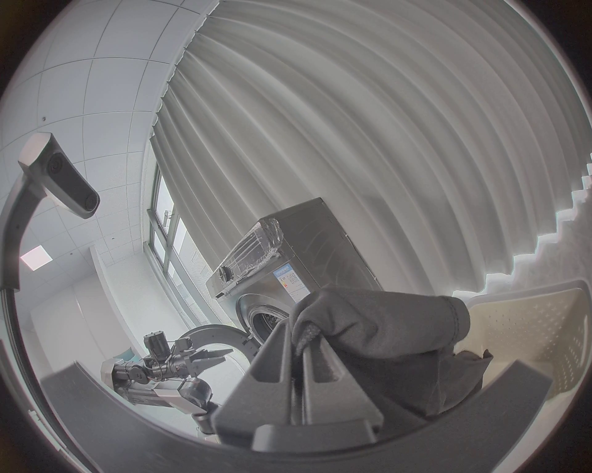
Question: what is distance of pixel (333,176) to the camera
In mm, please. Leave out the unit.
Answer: 694

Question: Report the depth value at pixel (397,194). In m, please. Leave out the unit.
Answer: 0.59

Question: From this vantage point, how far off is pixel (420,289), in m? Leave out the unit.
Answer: 0.66

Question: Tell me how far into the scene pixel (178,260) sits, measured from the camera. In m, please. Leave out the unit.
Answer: 2.48

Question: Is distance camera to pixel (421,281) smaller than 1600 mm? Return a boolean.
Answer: true

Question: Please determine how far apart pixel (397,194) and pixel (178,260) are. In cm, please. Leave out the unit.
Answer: 324

